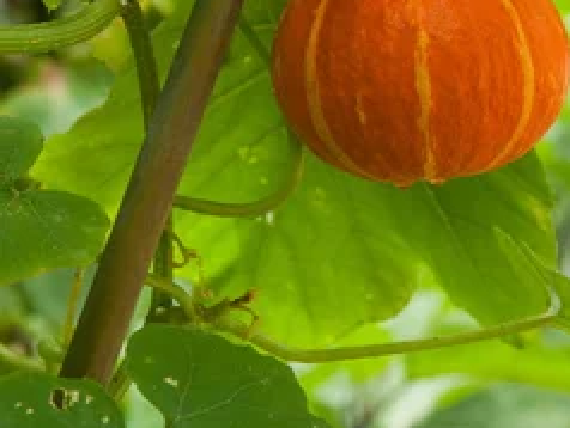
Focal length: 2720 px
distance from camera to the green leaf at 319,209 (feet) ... 5.1
